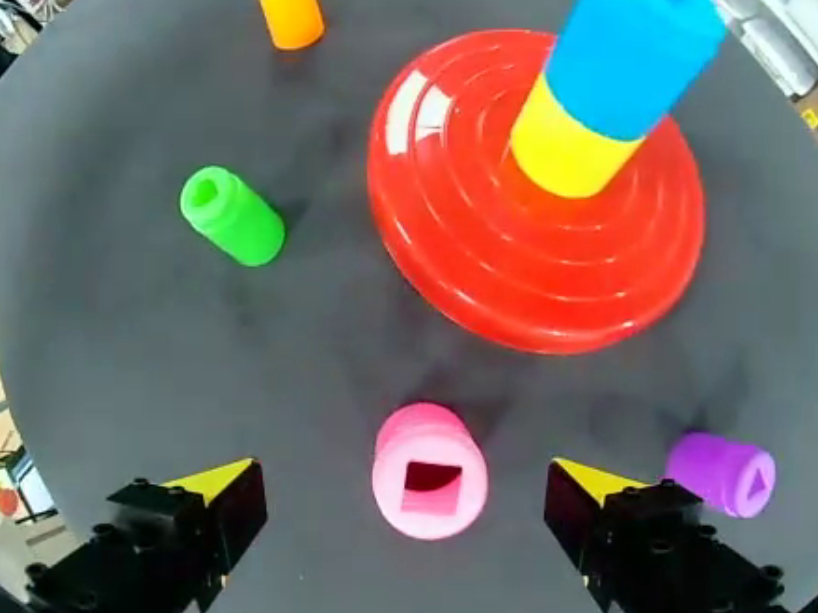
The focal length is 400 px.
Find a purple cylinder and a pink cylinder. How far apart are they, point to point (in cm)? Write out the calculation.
Purple cylinder: pixel (729, 476), depth: about 12.1 cm
Pink cylinder: pixel (431, 470), depth: about 10.8 cm
Gap across the image: about 13.1 cm
Depth gap = 12.1 - 10.8 = 1.3 cm
Total distance = sqrt(gap across the image^2 + depth gap^2) = sqrt(13.1^2 + 1.3^2) = 13.2 cm
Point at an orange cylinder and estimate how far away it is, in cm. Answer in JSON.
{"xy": [289, 6], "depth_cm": 14.9}
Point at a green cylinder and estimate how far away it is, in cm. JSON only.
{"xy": [224, 209], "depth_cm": 12.1}
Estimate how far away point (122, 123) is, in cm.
17.8
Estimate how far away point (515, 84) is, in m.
0.155
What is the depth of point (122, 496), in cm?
6.2
